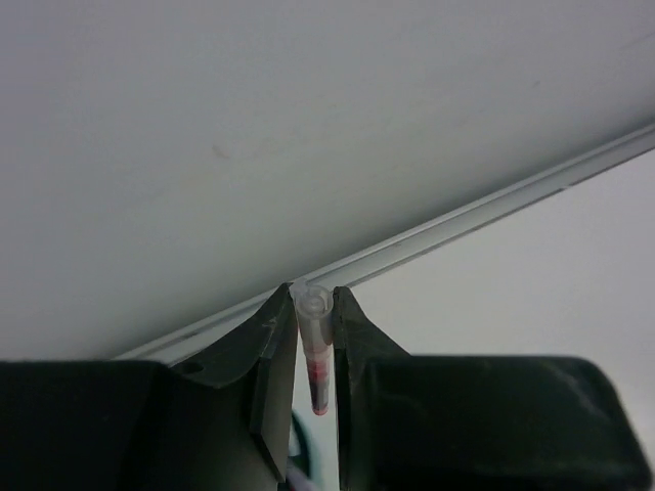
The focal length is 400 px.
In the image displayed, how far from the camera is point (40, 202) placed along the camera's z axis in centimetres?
34.3

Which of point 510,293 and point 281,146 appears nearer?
point 281,146

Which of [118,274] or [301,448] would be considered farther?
[118,274]

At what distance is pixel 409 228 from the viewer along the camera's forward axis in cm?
59.4

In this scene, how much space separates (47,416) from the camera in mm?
32

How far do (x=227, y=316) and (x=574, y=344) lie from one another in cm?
41.3

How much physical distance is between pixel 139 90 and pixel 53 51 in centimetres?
5.8

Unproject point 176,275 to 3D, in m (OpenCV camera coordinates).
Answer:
(-0.184, 0.030, 0.478)

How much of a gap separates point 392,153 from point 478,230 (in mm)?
162

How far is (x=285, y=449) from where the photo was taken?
0.338 feet

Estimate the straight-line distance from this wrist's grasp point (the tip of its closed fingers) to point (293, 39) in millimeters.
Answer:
263

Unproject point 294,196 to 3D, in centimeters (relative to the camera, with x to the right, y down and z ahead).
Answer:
(-4.2, -6.2, 46.3)

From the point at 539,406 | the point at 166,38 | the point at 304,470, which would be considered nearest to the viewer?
the point at 539,406

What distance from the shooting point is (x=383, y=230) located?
576 mm

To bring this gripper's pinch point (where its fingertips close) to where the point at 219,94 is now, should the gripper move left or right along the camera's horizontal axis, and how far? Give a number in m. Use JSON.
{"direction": "left", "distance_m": 0.088}

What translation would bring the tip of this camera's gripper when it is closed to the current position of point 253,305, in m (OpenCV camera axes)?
(-0.097, 0.056, 0.384)

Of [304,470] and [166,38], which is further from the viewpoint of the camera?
[304,470]

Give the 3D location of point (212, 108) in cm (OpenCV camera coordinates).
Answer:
(-10.2, -12.3, 34.5)

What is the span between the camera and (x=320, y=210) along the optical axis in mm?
497

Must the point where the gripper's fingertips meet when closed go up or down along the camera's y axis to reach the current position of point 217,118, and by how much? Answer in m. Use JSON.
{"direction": "up", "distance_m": 0.134}

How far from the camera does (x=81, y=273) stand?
0.419 meters

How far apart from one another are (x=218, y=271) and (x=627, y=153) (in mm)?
612

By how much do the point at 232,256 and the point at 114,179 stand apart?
172 mm

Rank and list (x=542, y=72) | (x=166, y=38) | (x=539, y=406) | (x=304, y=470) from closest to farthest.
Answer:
(x=539, y=406) → (x=166, y=38) → (x=304, y=470) → (x=542, y=72)

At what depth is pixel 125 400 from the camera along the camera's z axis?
0.033 meters

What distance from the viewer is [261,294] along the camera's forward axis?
55.2 centimetres

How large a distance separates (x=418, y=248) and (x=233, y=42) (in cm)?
34.3
